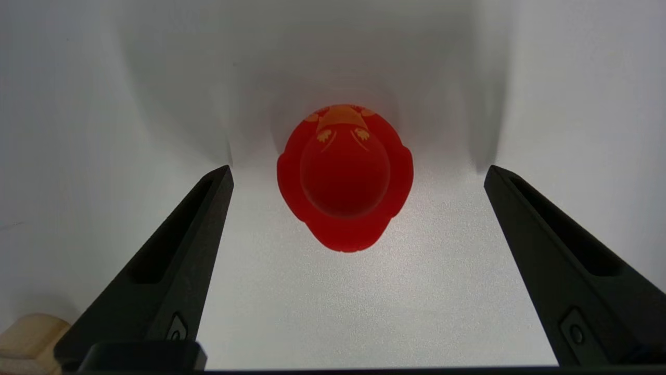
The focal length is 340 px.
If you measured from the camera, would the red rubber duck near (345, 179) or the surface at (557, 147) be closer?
The red rubber duck near (345, 179).

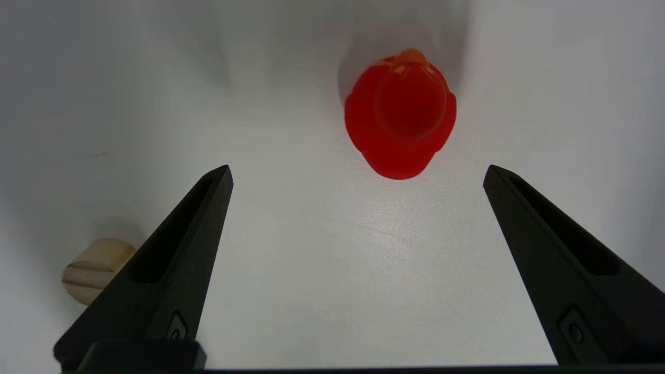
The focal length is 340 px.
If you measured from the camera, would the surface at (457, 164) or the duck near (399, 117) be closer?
The duck near (399, 117).

